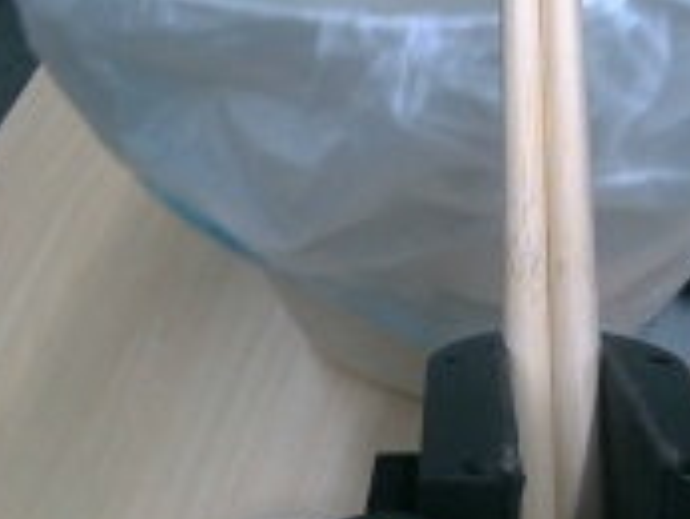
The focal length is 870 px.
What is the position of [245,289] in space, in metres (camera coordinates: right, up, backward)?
(-0.052, -0.017, -0.487)

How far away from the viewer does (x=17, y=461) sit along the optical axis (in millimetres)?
458

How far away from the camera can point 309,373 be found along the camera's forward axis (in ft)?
1.463

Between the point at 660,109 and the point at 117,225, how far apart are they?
39.6 cm

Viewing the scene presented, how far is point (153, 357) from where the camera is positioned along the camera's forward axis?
475 mm

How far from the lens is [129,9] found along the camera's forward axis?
239 millimetres

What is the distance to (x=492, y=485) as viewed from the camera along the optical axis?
7.3 centimetres

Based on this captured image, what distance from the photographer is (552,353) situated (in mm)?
100

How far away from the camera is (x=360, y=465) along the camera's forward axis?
16.13 inches

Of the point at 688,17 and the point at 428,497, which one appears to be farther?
the point at 688,17

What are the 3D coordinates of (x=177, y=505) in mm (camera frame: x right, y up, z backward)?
(-79, -118, -422)

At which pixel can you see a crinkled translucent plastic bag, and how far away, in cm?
(309, 89), 22.4 cm

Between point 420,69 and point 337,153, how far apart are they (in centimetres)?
3.1

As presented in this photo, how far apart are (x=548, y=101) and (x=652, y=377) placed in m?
0.045

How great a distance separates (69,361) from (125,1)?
0.950 ft

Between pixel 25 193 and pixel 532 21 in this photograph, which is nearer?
pixel 532 21

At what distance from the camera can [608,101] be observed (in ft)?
0.647
